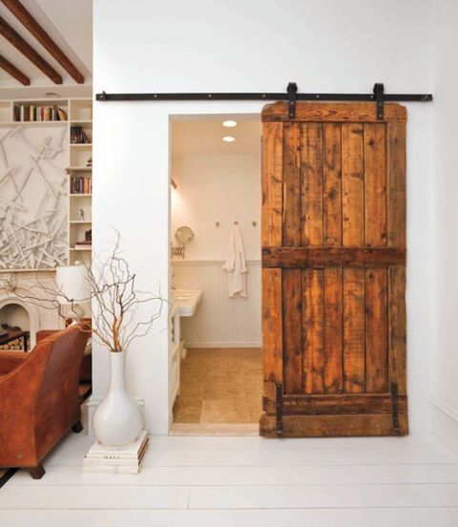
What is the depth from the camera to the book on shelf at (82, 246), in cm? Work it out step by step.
Edges: (74, 245), (91, 245)
Physical size across the view ≈ 19.0 cm
Size in the image = 91 − 74 = 17 px
Focal length ≈ 400 px
Depth = focal length × physical size / size in the image = 400 × 19.0 / 17 = 447.1 cm
